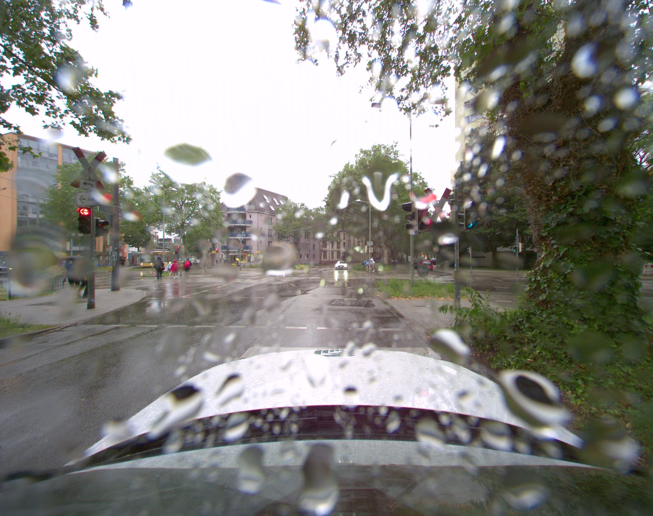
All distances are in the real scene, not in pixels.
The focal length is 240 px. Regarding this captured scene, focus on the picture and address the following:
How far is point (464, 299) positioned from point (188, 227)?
3921cm

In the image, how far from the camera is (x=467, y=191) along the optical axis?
671 cm

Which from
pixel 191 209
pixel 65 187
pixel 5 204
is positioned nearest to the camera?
pixel 65 187

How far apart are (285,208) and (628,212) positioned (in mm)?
49227

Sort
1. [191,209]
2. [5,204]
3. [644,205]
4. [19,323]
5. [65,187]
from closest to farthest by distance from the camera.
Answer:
[19,323], [65,187], [644,205], [191,209], [5,204]

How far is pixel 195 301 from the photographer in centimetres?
864

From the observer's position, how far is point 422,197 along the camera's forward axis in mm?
7141

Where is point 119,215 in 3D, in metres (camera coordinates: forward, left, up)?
(8.09, 7.01, 1.34)

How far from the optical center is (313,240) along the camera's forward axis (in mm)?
70696

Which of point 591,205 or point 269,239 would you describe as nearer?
point 591,205

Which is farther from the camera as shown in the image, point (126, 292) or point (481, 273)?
point (126, 292)

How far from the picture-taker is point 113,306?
26.5 feet

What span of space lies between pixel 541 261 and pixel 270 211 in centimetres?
5175

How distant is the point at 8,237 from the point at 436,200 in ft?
226

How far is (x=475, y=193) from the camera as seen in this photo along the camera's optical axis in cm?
666

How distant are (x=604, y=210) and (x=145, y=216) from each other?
49190 mm

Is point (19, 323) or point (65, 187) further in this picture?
point (65, 187)

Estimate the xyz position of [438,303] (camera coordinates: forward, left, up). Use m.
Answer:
(7.89, -3.45, -1.50)

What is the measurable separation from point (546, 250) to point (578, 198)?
56.6 feet

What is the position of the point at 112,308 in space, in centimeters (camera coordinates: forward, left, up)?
(773, 691, -163)

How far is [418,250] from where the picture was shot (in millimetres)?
7147

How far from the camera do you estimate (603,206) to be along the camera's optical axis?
2325 cm

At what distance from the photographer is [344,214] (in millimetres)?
33924
